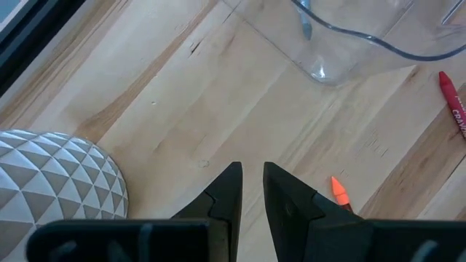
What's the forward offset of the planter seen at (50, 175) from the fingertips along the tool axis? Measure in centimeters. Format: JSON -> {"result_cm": 1.7}
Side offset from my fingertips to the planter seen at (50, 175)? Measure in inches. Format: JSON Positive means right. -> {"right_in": -4.4}
